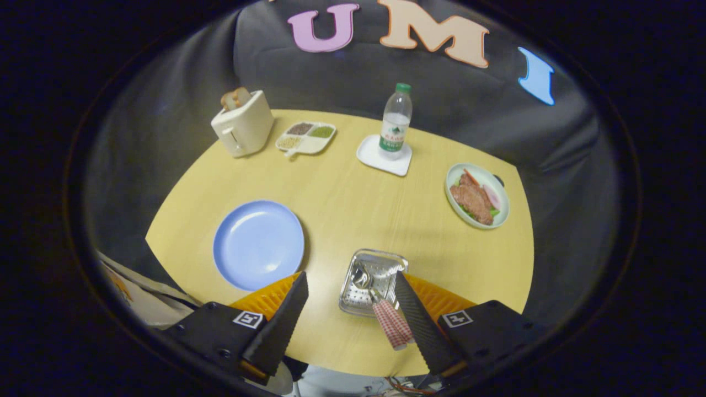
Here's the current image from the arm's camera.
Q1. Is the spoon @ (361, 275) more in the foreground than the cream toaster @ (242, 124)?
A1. yes

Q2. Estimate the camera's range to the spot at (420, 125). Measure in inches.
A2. Roughly 22.5 inches.

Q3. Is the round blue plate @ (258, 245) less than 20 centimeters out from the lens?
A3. no

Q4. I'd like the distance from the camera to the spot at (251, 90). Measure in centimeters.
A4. The spot at (251, 90) sits about 59.7 centimeters away.

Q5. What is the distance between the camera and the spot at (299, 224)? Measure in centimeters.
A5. That's 32.3 centimeters.

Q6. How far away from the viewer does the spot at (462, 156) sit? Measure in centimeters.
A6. Its depth is about 46.3 centimeters.

